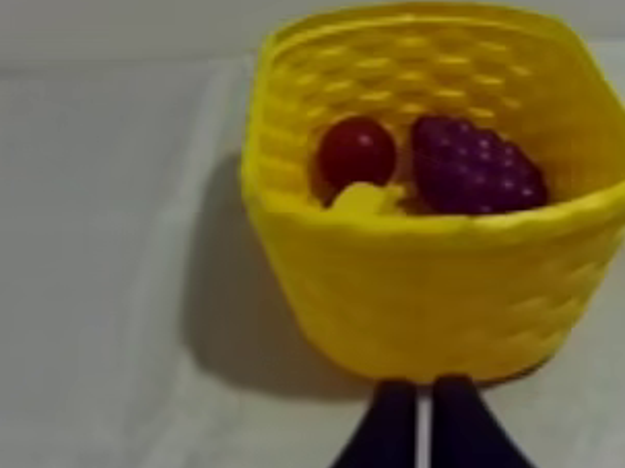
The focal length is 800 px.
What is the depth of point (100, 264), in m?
0.478
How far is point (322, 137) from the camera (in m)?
0.504
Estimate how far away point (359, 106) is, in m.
0.521
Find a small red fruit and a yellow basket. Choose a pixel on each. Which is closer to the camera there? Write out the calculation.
Small red fruit: at (355, 157), depth ≈ 49.5 cm
Yellow basket: at (432, 293), depth ≈ 32.9 cm
Depths: 32.9 < 49.5
Closer to the camera: yellow basket
